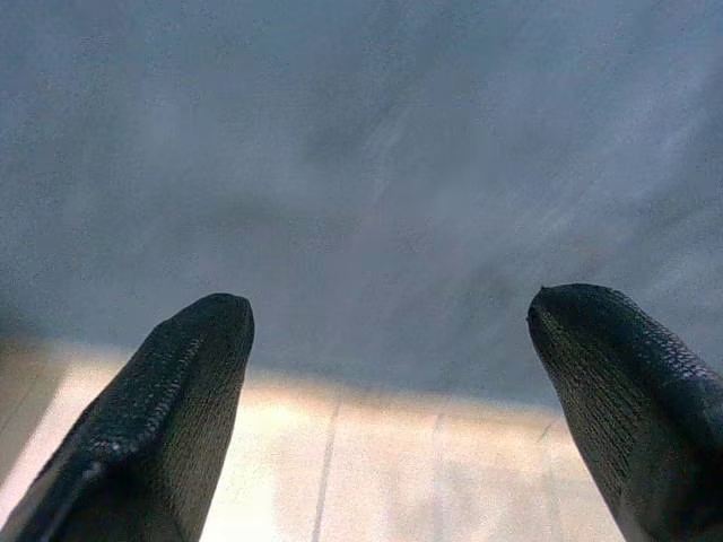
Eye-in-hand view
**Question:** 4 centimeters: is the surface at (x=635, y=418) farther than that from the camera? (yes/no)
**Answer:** Yes

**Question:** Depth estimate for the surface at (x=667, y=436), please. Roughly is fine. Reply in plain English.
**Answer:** In camera coordinates, the surface at (x=667, y=436) has a depth of 6 centimeters.

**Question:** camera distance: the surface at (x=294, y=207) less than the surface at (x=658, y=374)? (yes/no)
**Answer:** No

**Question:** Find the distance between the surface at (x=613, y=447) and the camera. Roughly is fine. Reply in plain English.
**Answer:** The surface at (x=613, y=447) is at a depth of 7 centimeters.

